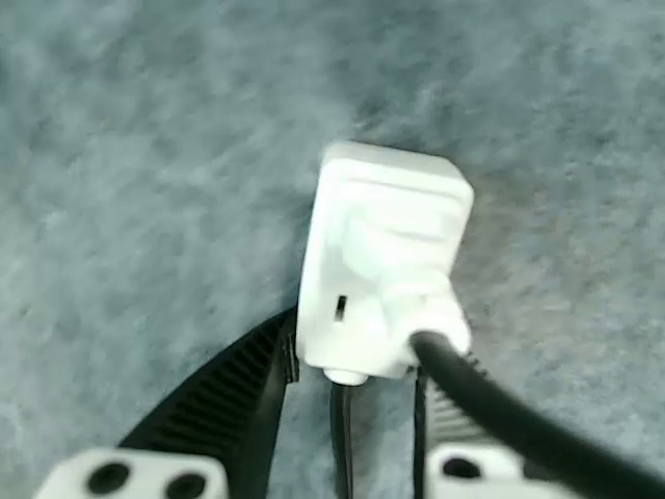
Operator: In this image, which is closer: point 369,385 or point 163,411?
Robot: point 163,411
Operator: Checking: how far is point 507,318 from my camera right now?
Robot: 118 mm
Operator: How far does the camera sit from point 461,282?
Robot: 114 mm
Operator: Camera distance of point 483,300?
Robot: 116 mm
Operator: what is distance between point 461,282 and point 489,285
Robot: 7 mm
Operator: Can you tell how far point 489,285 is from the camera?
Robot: 114 mm
